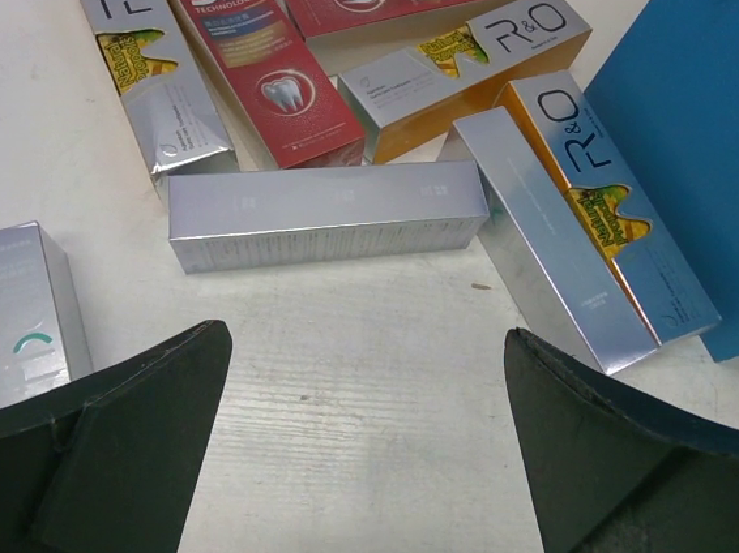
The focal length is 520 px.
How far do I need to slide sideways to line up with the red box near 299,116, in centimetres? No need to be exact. 4 centimetres to the left.
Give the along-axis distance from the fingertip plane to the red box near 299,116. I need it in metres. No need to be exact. Approximately 0.17 metres.
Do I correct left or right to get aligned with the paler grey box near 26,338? Left.
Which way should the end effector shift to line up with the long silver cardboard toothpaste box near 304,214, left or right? Left.
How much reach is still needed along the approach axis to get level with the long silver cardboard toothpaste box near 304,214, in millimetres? Approximately 110 millimetres.
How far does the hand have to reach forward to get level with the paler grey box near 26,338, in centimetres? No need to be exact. Approximately 4 centimetres.
